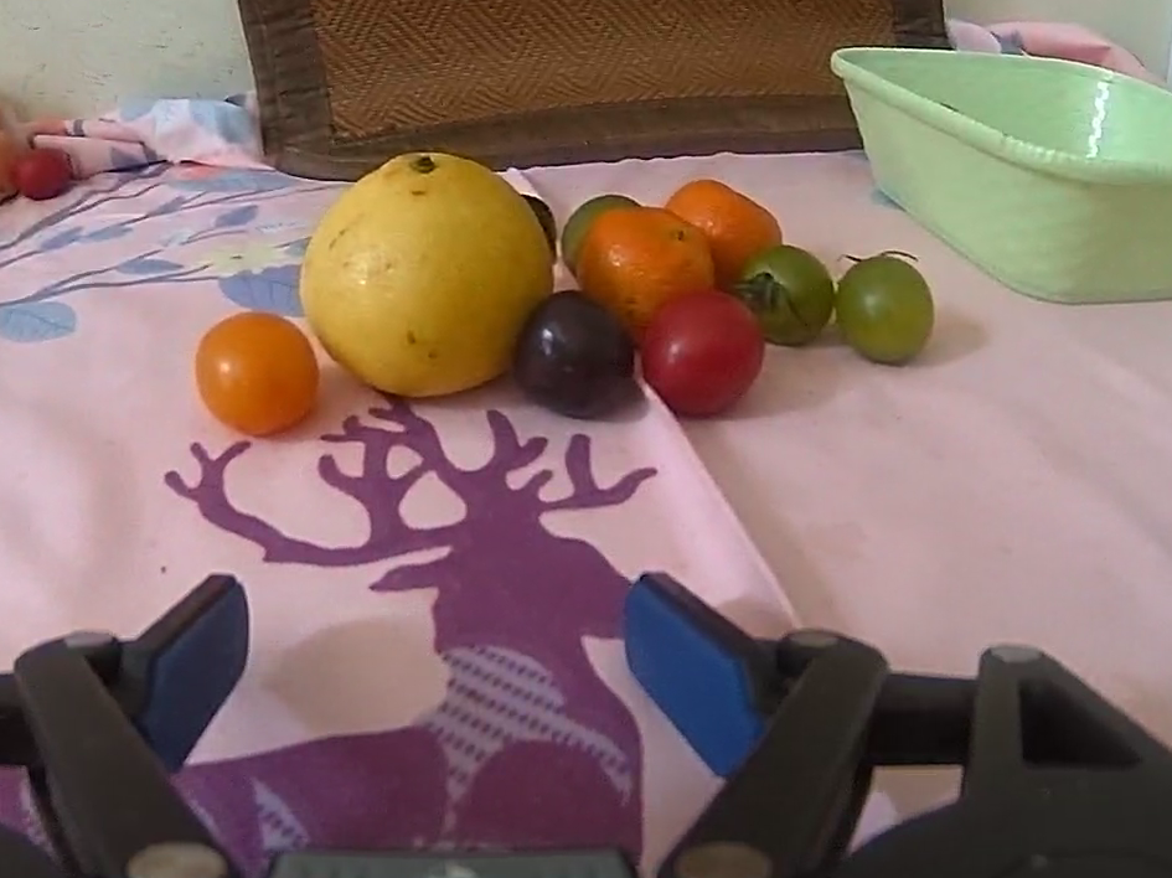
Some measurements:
Would the gripper, opening to 10 mm, be too small for the orange seen at (x=257, y=361)?
Yes

To reach the orange seen at (x=257, y=361), which way would the red tomato seen at (x=698, y=345) need to slide across the image, right or left?
Left

Compared to the pale green ribbed plastic basket seen at (x=1078, y=182), does the red tomato seen at (x=698, y=345) lie to the left or the right in this wrist-camera image?
Left

To be placed on the pale green ribbed plastic basket seen at (x=1078, y=182), does the orange seen at (x=257, y=361) have to go down or up in the frame?
Up

Which direction in the image, down or up, should the red tomato seen at (x=698, y=345) be moved toward the pale green ribbed plastic basket seen at (x=1078, y=182)?
Up

